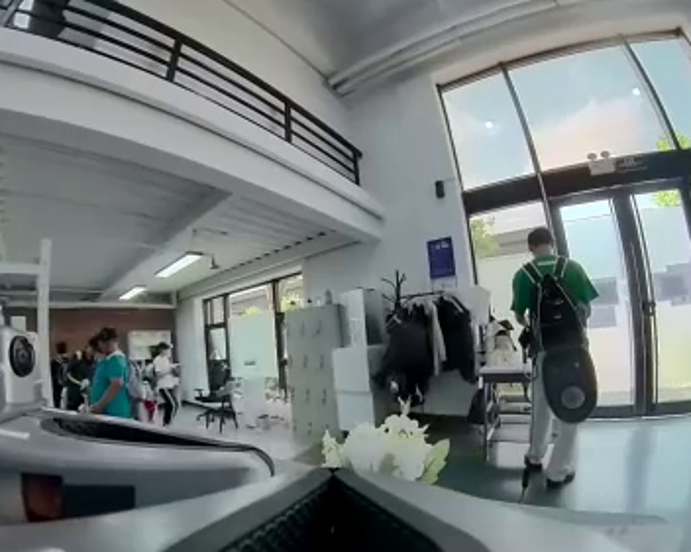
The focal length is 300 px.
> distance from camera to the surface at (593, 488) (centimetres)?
125.0 centimetres
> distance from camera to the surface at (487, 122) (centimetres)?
333.4 centimetres
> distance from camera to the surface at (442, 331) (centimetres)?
285.2 centimetres
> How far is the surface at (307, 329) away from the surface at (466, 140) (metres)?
3.084 metres
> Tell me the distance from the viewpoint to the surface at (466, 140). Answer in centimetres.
347.9 centimetres
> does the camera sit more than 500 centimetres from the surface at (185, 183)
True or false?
false
